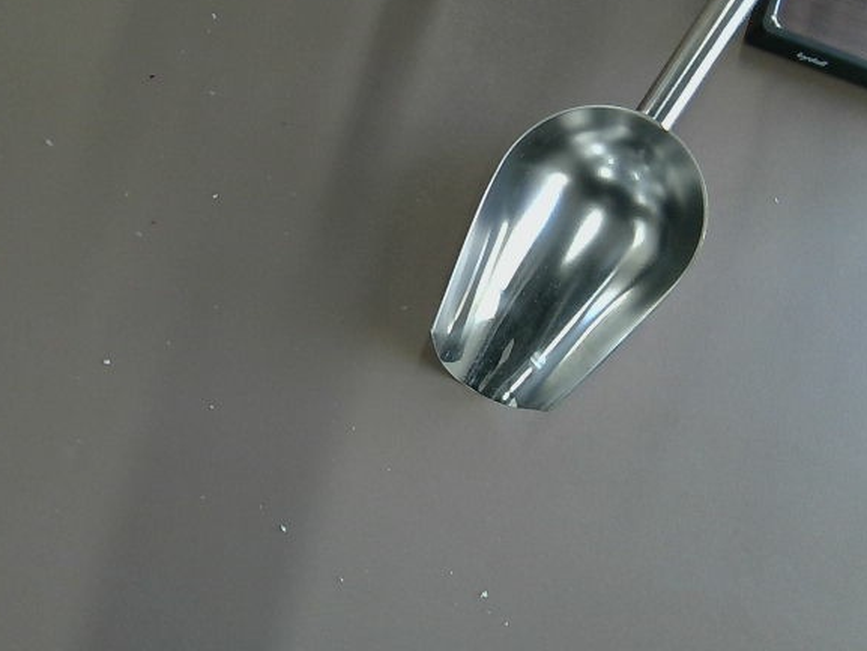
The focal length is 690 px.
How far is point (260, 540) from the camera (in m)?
0.33
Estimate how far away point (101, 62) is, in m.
0.34
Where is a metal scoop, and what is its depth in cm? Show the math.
Pixel: (588, 223)
Opposite edges: (494, 399), (707, 3)
Size in the image = √((707 − 494)² + (399 − 3)²) = 450 px
Physical size ≈ 20.5 cm
Distance = focal length × physical size ÷ size in the image = 690 × 20.5 ÷ 450 = 31.4 cm
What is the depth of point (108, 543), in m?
0.33
